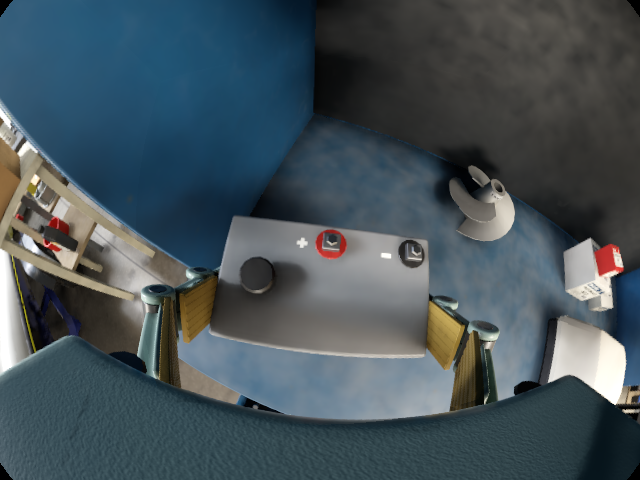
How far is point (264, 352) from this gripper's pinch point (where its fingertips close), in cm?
17.6

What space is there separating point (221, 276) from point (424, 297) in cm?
14.3

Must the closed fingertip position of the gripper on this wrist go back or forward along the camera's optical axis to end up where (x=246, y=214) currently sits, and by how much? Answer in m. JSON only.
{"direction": "forward", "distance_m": 0.171}

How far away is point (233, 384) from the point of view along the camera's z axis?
0.918 feet

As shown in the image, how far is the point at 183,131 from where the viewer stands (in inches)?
6.61

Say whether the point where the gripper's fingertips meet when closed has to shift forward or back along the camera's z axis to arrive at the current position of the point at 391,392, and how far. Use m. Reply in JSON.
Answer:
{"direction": "forward", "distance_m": 0.089}

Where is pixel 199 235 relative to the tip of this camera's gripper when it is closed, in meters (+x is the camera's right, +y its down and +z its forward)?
(-0.147, -0.052, 0.062)

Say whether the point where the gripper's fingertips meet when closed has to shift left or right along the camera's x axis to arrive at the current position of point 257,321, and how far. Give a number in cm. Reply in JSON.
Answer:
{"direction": "left", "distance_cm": 4.3}

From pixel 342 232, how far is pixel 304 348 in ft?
0.28

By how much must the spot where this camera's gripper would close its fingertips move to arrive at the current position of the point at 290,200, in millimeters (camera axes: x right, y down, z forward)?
(-52, -114, 200)

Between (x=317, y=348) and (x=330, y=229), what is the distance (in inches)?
3.22

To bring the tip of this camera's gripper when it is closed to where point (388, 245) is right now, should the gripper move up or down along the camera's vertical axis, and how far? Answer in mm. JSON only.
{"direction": "up", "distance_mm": 42}

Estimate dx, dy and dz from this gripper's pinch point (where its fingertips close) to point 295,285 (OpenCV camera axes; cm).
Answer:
(-1.8, -1.6, -4.2)

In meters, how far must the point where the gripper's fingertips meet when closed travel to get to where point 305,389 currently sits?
0.19

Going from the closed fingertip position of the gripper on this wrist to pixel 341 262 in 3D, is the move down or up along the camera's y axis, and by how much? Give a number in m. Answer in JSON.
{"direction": "up", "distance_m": 0.031}

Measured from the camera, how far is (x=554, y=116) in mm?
218

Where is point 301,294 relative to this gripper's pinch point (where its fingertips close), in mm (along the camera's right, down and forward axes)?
(-14, -11, -44)

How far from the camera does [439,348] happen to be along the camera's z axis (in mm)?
127

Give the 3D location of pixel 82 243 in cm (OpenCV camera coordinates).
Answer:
(-112.5, 1.7, 70.6)

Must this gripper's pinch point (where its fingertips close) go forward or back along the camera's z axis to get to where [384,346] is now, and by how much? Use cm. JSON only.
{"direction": "back", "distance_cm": 5.4}
